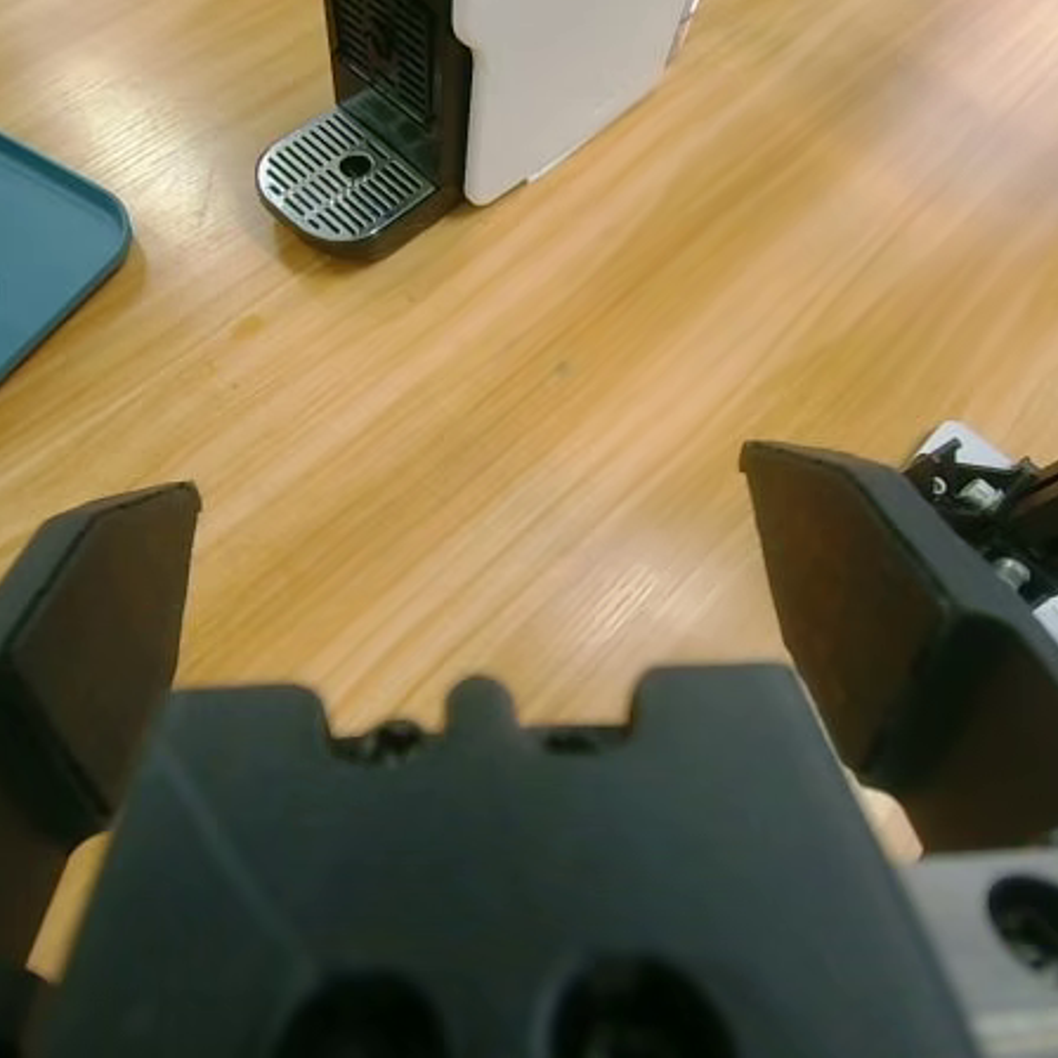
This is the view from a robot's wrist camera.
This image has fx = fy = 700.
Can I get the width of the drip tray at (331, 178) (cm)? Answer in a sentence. Measured across, the drip tray at (331, 178) comes to 8.8 cm.
